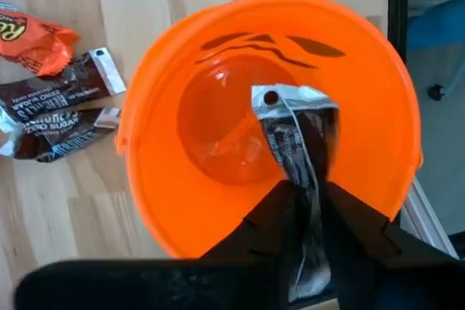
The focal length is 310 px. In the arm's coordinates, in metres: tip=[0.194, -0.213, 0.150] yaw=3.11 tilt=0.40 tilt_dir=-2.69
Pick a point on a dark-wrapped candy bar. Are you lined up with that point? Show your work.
Dark-wrapped candy bar: at (291, 129)
Spot straight below the gripper: (226, 134)
Error right in the image ≈ -0.008 m (measured parallel to the ground, though from here the point appears right of the landing spot)
Error up in the image ≈ 0.024 m
Image right, in the arm's axes = (cos(yaw), sin(yaw)) = (cos(3.11), sin(3.11)) = (-1.000, 0.032)
Image up, in the arm's axes = (-sin(yaw), cos(yaw)) = (-0.032, -1.000)
Move = error right · image right + error up · image up = -0.008 · (-1.000, 0.032) + 0.024 · (-0.032, -1.000) = (0.007, -0.024) m
Goal = tip + move = (0.194, -0.213) + (0.007, -0.024) = (0.201, -0.237) m
Length of the move = √(0.007² + (-0.024)²) = 0.025 m
Lined up (within 0.02 m)? 0.025 ≥ 0.02, so no
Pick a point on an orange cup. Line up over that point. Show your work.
Orange cup: at (161, 185)
Spot straight below the gripper: (226, 134)
Error right in the image ≈ -0.049 m
Error up in the image ≈ -0.011 m
Image right, in the arm's axes = (cos(yaw), sin(yaw)) = (cos(3.11), sin(3.11)) = (-1.000, 0.032)
Image up, in the arm's axes = (-sin(yaw), cos(yaw)) = (-0.032, -1.000)
Move = error right · image right + error up · image up = -0.049 · (-1.000, 0.032) + (-0.011) · (-0.032, -1.000) = (0.049, 0.009) m
Goal = tip + move = (0.194, -0.213) + (0.049, 0.009) = (0.243, -0.204) m
Length of the move = √(0.049² + 0.009²) = 0.050 m
Lined up already (within 0.02 m)? 0.050 ≥ 0.02, so no
